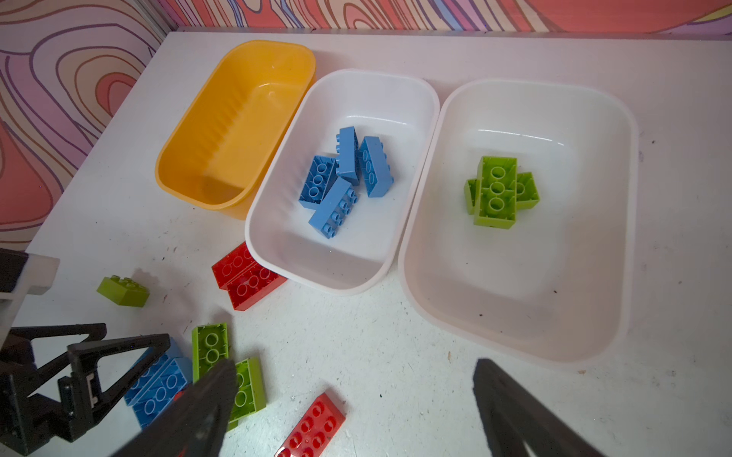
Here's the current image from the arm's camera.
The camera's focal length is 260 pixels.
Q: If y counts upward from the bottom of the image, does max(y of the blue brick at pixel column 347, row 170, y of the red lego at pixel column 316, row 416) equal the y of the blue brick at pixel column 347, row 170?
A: yes
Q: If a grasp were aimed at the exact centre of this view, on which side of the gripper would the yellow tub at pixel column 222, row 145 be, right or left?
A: left
